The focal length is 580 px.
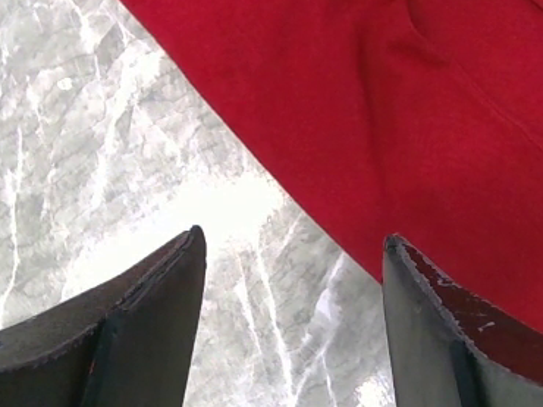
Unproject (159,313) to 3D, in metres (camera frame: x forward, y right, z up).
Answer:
(0.111, -0.021, -0.021)

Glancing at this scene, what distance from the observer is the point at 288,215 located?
296 mm

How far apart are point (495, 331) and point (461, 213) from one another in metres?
0.20

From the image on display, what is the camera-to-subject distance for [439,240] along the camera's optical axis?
28.0cm

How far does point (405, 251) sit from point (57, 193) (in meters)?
0.23

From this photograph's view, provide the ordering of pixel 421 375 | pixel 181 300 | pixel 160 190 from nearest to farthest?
pixel 421 375, pixel 181 300, pixel 160 190

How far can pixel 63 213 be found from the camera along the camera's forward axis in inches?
12.08

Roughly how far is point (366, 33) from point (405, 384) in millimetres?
207

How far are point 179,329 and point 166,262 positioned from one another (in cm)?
1.7

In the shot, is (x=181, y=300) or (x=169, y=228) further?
(x=169, y=228)

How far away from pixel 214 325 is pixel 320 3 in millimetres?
171

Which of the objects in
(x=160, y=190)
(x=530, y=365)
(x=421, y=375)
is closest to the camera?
(x=530, y=365)

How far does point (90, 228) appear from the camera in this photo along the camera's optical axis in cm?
30.5

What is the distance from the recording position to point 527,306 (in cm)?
27.6

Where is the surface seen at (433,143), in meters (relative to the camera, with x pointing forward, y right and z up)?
(0.281, 0.081, 0.030)

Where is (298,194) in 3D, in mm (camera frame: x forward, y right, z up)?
(288, 14, 5)

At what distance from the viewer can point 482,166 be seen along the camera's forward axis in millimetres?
279

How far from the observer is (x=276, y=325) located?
0.968ft

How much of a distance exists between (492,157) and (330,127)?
0.270 ft

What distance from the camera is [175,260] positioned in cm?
12.3

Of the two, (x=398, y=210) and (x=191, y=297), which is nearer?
(x=191, y=297)

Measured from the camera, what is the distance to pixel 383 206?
282 mm

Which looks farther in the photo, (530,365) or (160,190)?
(160,190)
